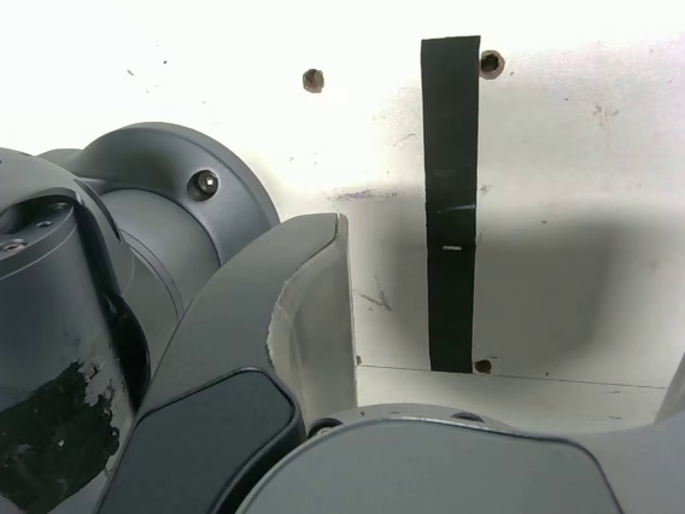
<question>From the camera's point of view, is the spot at (175, 86) more than 0.1 m away? Return a boolean.</question>
<answer>true</answer>
<question>Is the spot at (626, 401) farther from the camera than the spot at (72, 368)? Return a boolean.</question>
<answer>true</answer>
<question>So how far is the spot at (124, 147) from the spot at (175, 86)? Give it in metres.</question>
<answer>roughly 0.033 m</answer>
<question>camera to the spot at (124, 147) distance pls
Give it in metres.</question>
<answer>roughly 0.192 m</answer>
<question>Please report how much more distance separates the camera from the spot at (604, 263) than from the spot at (111, 342). Give it in metres.</question>
<answer>roughly 0.052 m</answer>
<question>how far away is the spot at (50, 391) from the camera in this shot
Give it in metres.</question>
<answer>roughly 0.116 m</answer>
